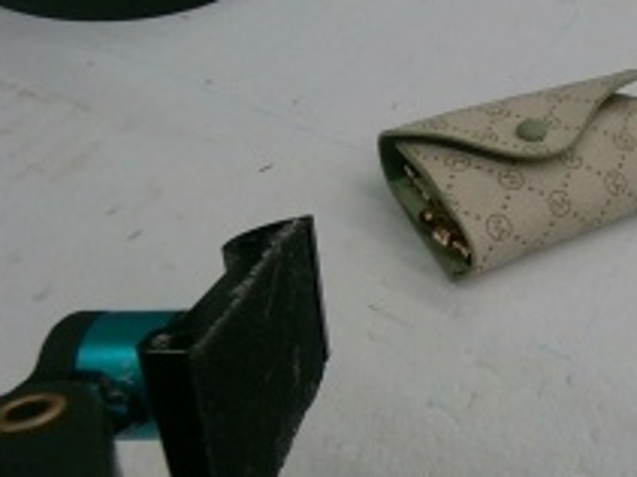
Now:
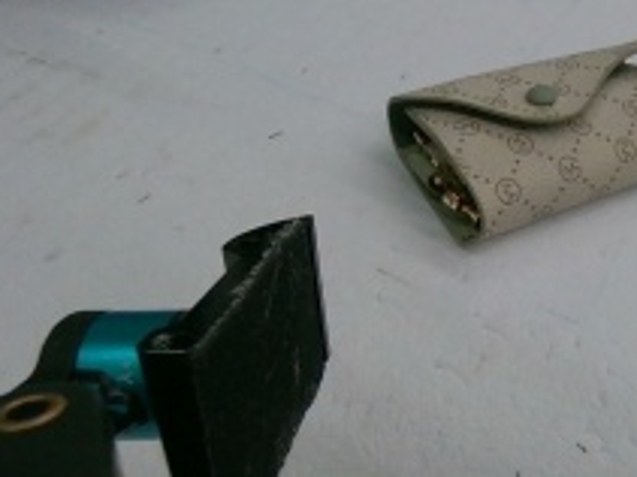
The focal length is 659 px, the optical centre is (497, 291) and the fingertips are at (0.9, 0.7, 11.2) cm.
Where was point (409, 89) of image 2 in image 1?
[400, 121]
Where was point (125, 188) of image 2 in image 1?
[115, 225]
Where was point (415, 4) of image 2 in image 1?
[406, 31]
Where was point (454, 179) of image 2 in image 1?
[445, 215]
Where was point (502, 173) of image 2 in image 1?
[493, 209]
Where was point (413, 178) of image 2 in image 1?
[404, 212]
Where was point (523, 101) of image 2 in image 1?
[514, 135]
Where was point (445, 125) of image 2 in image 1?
[435, 161]
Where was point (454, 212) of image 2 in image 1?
[445, 248]
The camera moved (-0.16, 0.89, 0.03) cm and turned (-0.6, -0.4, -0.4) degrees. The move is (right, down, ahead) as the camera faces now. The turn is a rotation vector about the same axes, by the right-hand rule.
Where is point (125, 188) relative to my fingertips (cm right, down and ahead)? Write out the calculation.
In image 1: (115, 225)
Lens distortion: small
Without the rotation = (115, 225) rotated by (0.6, 0.4, 0.4) degrees = (121, 216)
Parallax in y = 216 - 188 = 28 px
Pixels from centre = 216 - 291 = -75 px
Depth = (focal length * move down - pixels from centre * move ahead) / parallax = (659 * 0.89 - (-75) * 0.03) / 28 = (586.51 - (-2.25)) / 28 = 588.76 / 28 = 21.0 cm
Right of the camera = (x - centre x) * depth / focal length = (125 - 497) * 21.0 / 659 = -11.9 cm
Down from the camera = (y - centre y) * depth / focal length = (188 - 291) * 21.0 / 659 = -3.3 cm
From the fingertips = (right, down, depth) - fingertips = (-11.9, -3.3, 21.0) - (0.9, 0.7, 11.2) = (-12.8, -4.0, 9.8) cm
Would the fingertips close on that exact spot? no
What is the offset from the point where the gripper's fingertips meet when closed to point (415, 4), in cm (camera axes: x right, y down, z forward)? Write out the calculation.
In image 1: (406, 31)
Lens distortion: small
Without the rotation = (406, 31) rotated by (0.6, 0.4, 0.4) degrees = (412, 23)
Parallax in y = 23 - 4 = 19 px
Pixels from centre = 23 - 291 = -268 px
Depth = (focal length * move down - pixels from centre * move ahead) / parallax = (659 * 0.89 - (-268) * 0.03) / 19 = (586.51 - (-8.04)) / 19 = 594.55 / 19 = 31.3 cm
Right of the camera = (x - centre x) * depth / focal length = (415 - 497) * 31.3 / 659 = -3.9 cm
Down from the camera = (y - centre y) * depth / focal length = (4 - 291) * 31.3 / 659 = -13.6 cm
From the fingertips = (right, down, depth) - fingertips = (-3.9, -13.6, 31.3) - (0.9, 0.7, 11.2) = (-4.8, -14.3, 20.1) cm
Would the fingertips close on that exact spot? no
